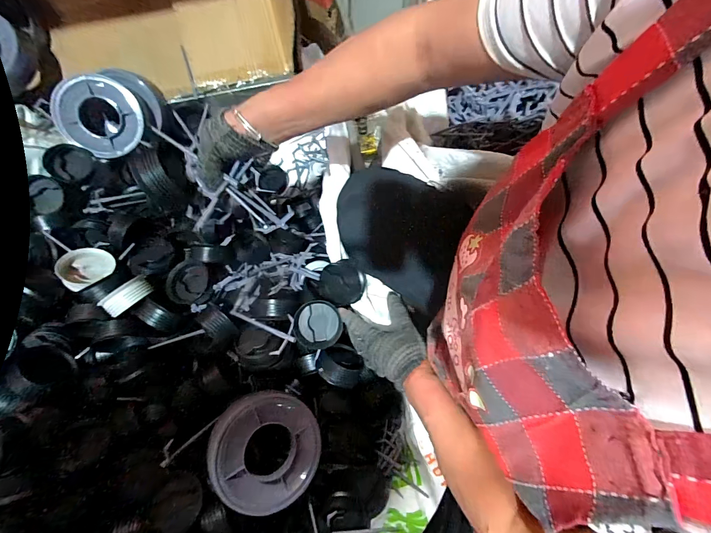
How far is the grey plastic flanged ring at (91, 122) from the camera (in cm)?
64.4
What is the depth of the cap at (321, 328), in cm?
51.6
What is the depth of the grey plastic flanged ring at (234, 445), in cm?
47.4
